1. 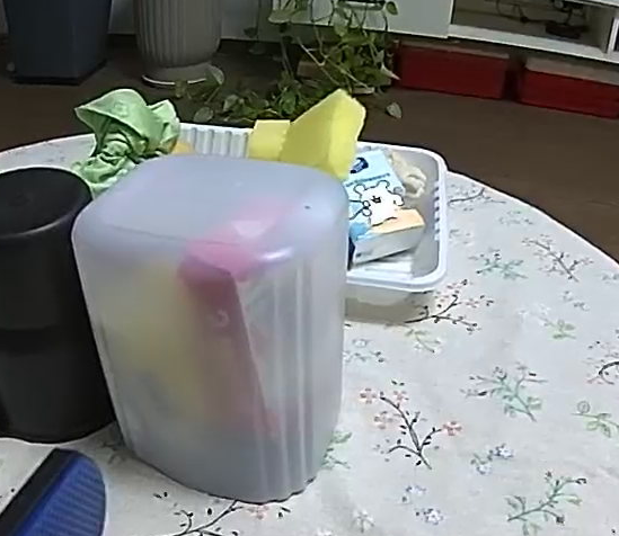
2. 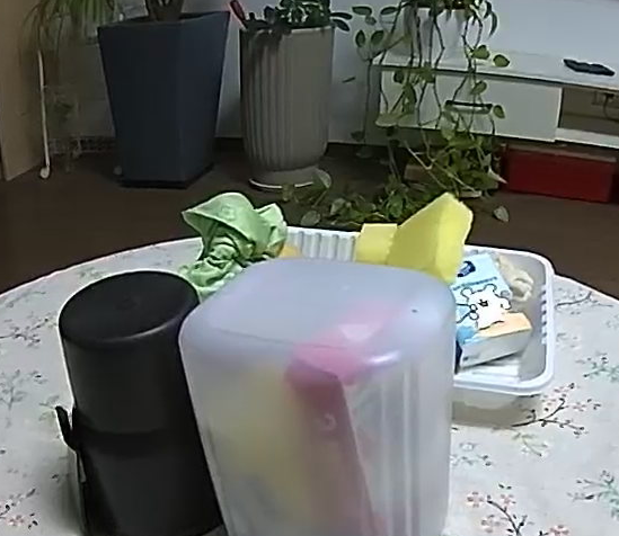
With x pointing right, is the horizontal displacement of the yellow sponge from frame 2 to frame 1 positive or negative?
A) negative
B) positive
A)
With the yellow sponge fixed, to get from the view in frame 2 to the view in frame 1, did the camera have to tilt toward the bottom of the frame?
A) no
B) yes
B)
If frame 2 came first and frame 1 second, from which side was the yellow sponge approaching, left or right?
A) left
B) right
B)
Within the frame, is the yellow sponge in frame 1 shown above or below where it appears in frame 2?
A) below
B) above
B)
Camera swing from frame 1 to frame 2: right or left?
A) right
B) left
B)
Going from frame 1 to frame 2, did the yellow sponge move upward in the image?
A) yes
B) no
B)
